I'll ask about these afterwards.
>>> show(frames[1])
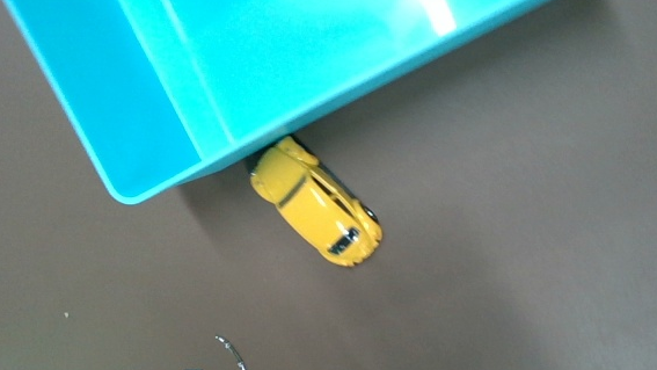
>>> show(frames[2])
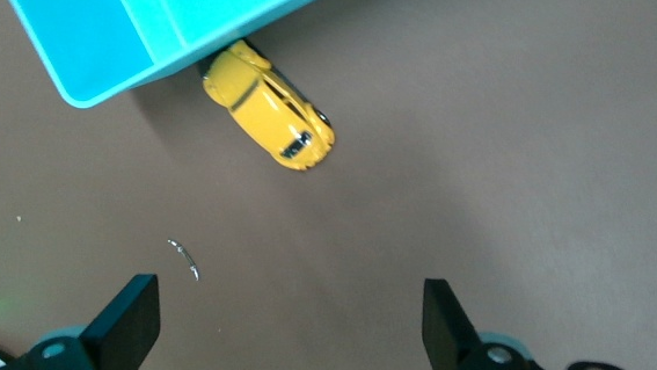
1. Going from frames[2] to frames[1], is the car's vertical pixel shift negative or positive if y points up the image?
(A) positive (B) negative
B
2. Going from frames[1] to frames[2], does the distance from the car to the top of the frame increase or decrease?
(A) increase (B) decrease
B
